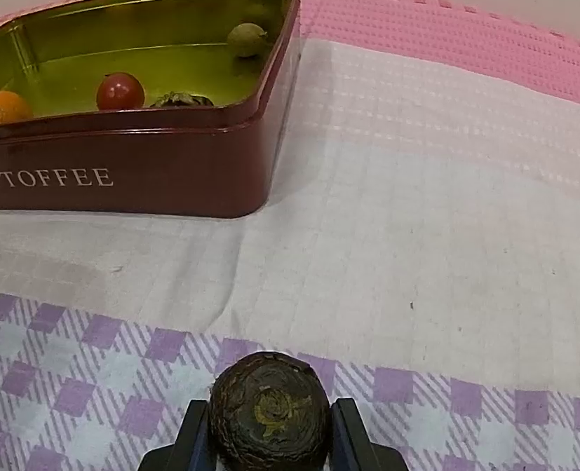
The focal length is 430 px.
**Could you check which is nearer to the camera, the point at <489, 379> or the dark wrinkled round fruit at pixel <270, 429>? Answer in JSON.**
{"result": "dark wrinkled round fruit at pixel <270, 429>"}

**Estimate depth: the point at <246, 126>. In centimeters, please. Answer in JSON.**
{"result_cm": 14.9}

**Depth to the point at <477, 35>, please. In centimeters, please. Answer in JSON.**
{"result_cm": 33.5}

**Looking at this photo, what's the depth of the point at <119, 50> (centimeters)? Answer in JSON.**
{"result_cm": 30.2}

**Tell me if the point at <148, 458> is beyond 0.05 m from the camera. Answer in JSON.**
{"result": true}

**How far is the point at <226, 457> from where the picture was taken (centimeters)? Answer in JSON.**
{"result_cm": 10.1}

